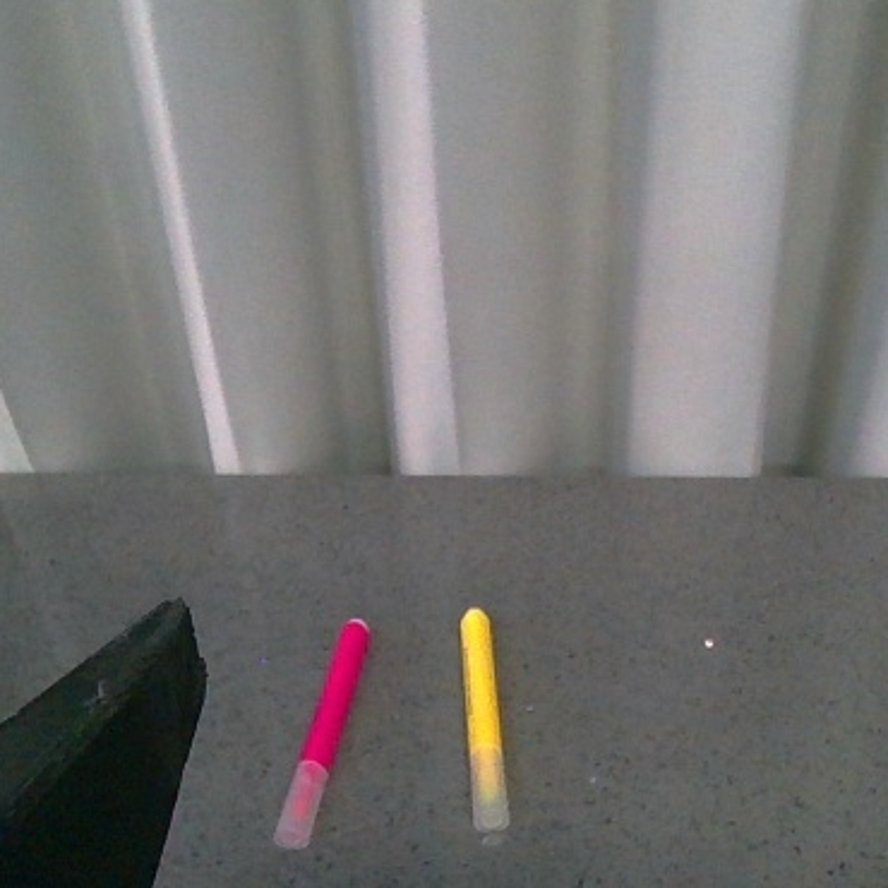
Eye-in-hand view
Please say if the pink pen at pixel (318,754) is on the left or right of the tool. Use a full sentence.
Relative to the end effector, the pink pen at pixel (318,754) falls on the left.
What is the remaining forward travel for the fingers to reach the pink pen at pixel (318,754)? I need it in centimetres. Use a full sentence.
Projected onto the approach axis, the distance from the fingertips to the pink pen at pixel (318,754) comes to 23.0cm.
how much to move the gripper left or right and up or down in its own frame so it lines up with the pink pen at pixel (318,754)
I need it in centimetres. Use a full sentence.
To center the pink pen at pixel (318,754) on the tool axis, the gripper moves 9.2cm left and 28.7cm down.
